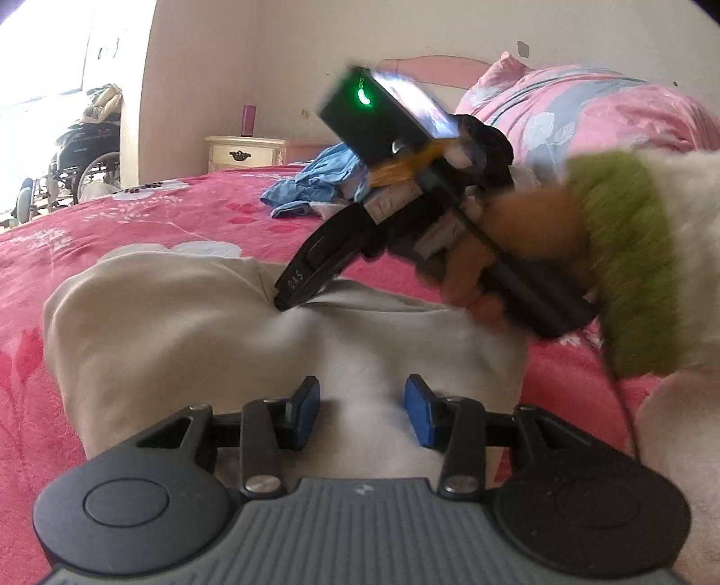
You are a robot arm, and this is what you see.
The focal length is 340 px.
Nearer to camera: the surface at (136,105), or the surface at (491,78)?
The surface at (491,78)
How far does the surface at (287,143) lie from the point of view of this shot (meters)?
Around 1.276 m
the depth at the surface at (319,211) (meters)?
Around 0.541 m
